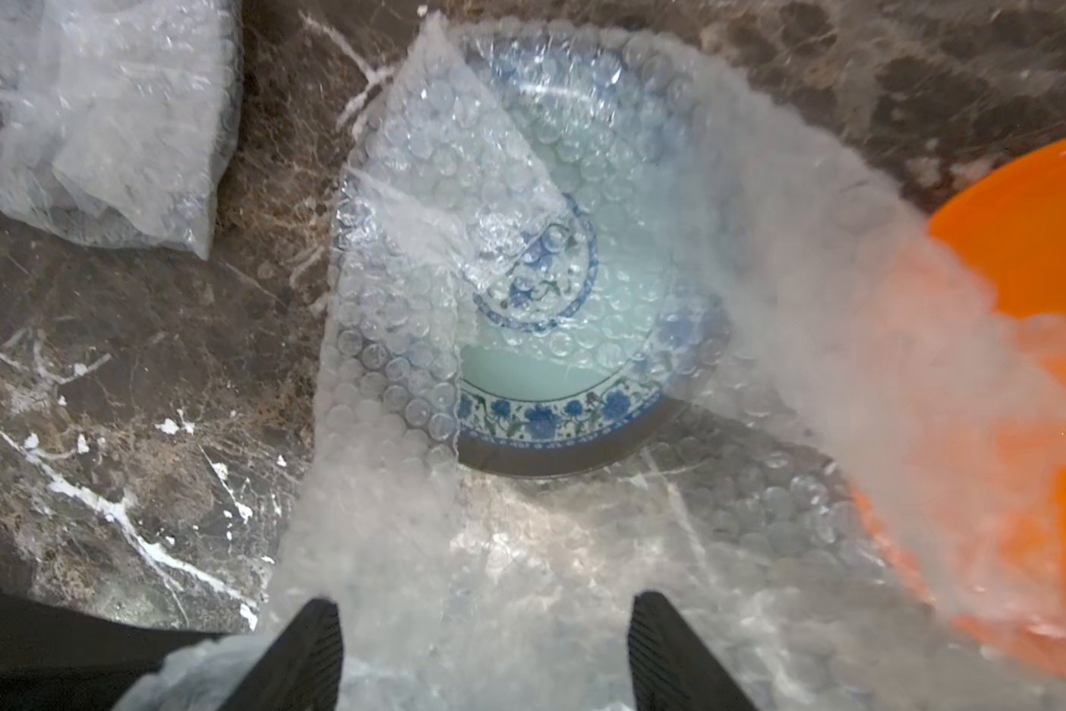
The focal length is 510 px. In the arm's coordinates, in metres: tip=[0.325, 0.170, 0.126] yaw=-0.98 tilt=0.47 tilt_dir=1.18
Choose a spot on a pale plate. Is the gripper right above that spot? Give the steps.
Pale plate: at (514, 368)
Going straight down, the gripper lands at: (559, 456)
Offset right in the picture ≈ -0.020 m
Offset up in the picture ≈ 0.030 m
Picture right, in the arm's axes = (cos(yaw), sin(yaw)) = (cos(-0.98), sin(-0.98)) = (0.557, -0.830)
Picture up, in the arm's axes = (-sin(yaw), cos(yaw)) = (0.830, 0.557)
Move = offset right · picture right + offset up · picture up = -0.020 · (0.557, -0.830) + 0.030 · (0.830, 0.557) = (0.014, 0.033) m
Goal = tip + move = (0.325, 0.170) + (0.014, 0.033) = (0.339, 0.203) m
Length of the move = √(0.014² + 0.033²) = 0.036 m
Lined up (within 0.02 m)? 0.036 ≥ 0.02, so no
